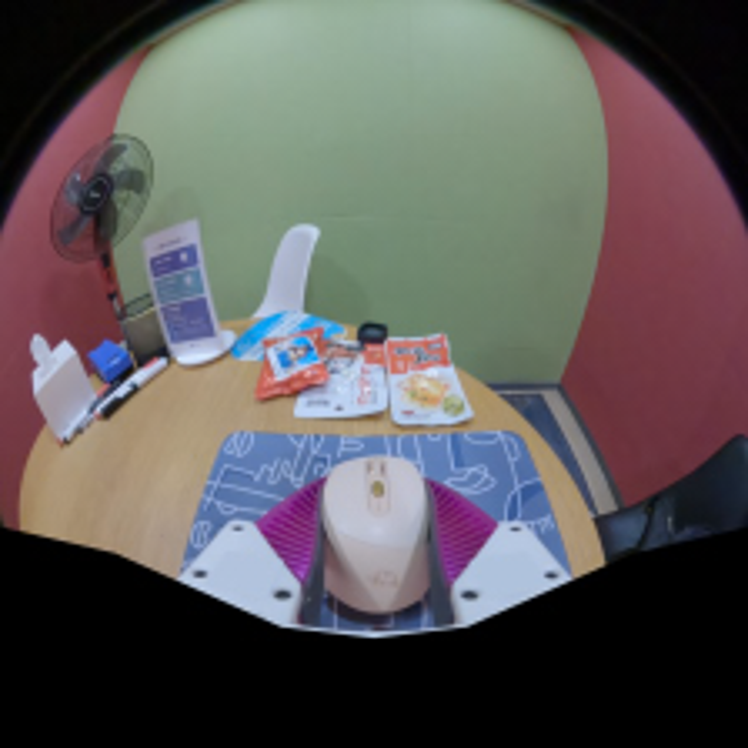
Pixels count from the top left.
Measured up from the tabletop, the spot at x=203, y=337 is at 4.0 centimetres.
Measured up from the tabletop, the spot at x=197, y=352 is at 1.9 centimetres.
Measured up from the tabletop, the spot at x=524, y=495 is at 0.0 centimetres.
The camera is 21.3 centimetres above the tabletop.
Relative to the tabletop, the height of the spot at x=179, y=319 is 7.1 centimetres.
